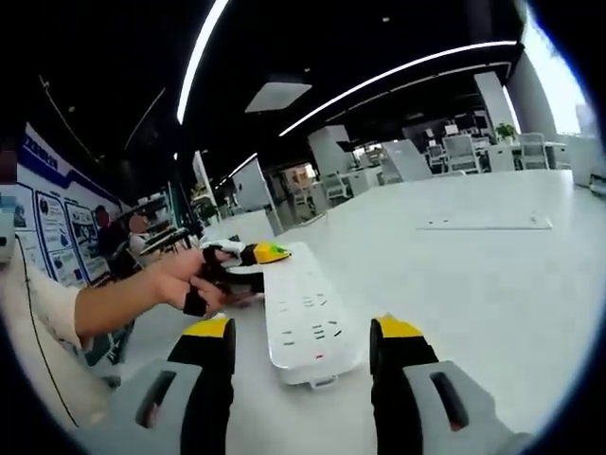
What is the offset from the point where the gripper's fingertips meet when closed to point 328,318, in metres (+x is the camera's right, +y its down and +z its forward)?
(0.010, 0.018, 0.026)

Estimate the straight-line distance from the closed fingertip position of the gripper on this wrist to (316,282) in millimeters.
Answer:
80

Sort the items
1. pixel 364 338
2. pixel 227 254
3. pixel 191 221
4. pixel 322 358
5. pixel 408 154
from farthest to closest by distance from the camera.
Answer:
pixel 408 154, pixel 191 221, pixel 227 254, pixel 364 338, pixel 322 358

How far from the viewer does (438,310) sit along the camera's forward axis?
0.15m

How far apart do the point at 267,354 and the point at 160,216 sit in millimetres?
5179

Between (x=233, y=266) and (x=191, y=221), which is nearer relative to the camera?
(x=233, y=266)

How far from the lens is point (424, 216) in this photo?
40.0cm

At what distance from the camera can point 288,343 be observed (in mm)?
135

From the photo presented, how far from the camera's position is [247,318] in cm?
26.2

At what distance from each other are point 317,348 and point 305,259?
5.64 inches

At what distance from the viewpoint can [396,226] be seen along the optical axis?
1.348ft

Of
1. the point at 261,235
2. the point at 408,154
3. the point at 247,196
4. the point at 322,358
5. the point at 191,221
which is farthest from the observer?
the point at 247,196

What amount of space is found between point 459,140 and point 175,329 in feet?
10.37

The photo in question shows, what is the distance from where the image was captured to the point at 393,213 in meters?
0.50

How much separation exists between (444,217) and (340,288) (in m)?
0.28

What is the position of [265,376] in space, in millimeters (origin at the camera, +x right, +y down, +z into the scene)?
(-36, 140, 151)

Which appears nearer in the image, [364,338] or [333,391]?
[333,391]

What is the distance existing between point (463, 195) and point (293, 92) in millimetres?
3489

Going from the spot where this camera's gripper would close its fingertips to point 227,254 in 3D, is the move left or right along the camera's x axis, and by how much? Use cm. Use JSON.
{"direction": "left", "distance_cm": 11.9}

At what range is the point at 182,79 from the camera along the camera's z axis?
1523 millimetres

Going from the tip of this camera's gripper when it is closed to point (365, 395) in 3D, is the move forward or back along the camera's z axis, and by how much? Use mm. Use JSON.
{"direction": "back", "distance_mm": 23}

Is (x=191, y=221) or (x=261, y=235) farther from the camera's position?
(x=261, y=235)

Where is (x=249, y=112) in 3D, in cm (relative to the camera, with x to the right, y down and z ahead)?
(-102.8, -228.0, 326.6)

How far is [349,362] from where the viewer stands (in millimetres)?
117

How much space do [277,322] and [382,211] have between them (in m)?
0.49

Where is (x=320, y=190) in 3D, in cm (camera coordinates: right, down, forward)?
(39.2, -90.5, 437.8)

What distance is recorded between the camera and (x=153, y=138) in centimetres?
75.3
